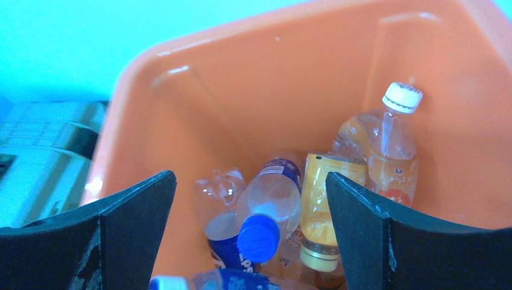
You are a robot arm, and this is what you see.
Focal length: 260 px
Treating the image as a 2D array with row 0 at the bottom, is the blue-capped bottle at pixel [272, 199] in a higher-numbered row than the white-capped bottle at pixel [386, 145]?
no
Would pulling the white-capped bottle at pixel [386, 145] toward the blue-capped bottle at pixel [272, 199] mean dragging it to the left in the image?
yes
To slide the white-capped bottle at pixel [386, 145] toward the blue-capped bottle at pixel [272, 199], which way do I push it, right or left, from the camera's view?
left
